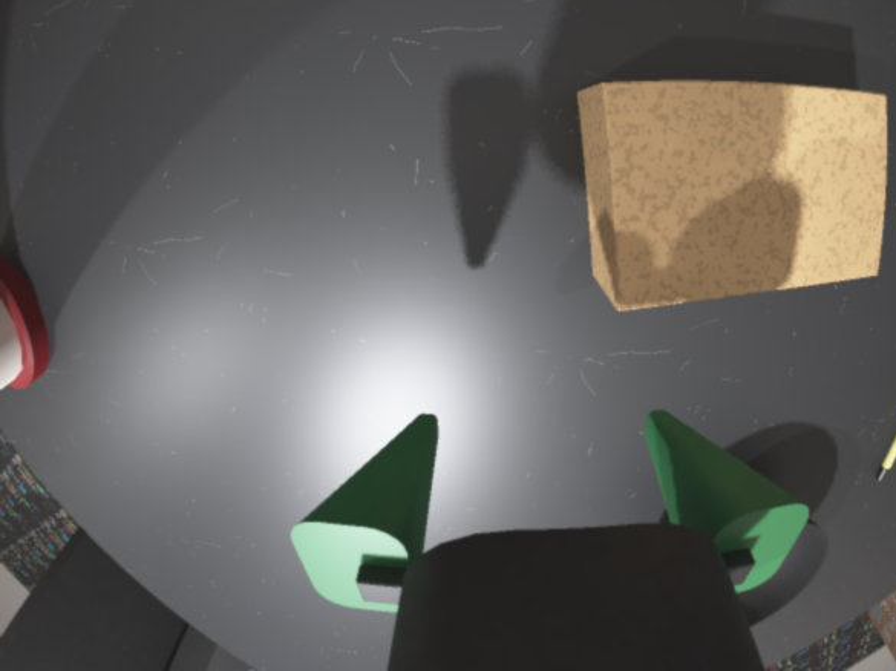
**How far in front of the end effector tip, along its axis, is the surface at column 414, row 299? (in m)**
The surface at column 414, row 299: 0.058 m.

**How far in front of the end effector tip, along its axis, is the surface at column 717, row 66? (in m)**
The surface at column 717, row 66: 0.065 m.

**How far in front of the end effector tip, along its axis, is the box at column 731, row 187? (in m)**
The box at column 731, row 187: 0.019 m.

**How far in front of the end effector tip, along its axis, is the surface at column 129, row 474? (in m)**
The surface at column 129, row 474: 0.048 m.

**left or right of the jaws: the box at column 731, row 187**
Should be right.

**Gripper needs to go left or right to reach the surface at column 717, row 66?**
Should be right.

